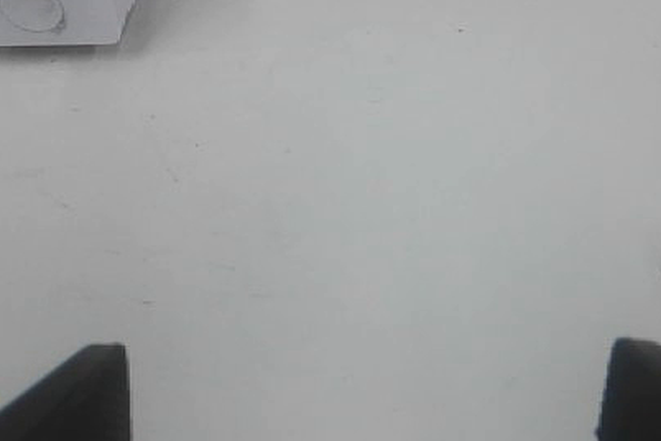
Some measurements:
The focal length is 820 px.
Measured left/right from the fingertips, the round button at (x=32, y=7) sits 19 cm left.
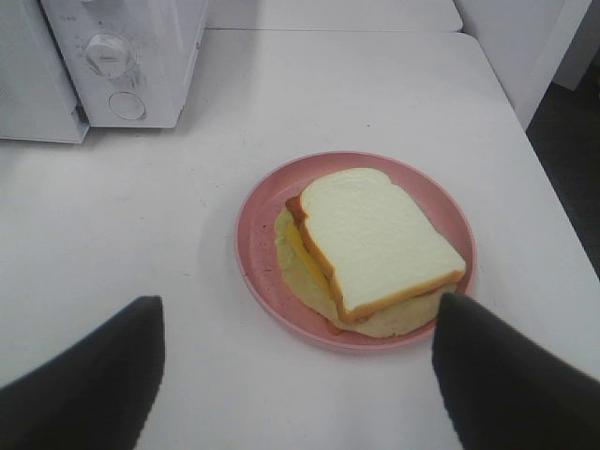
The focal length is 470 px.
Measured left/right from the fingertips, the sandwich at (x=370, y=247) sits 6 cm right.
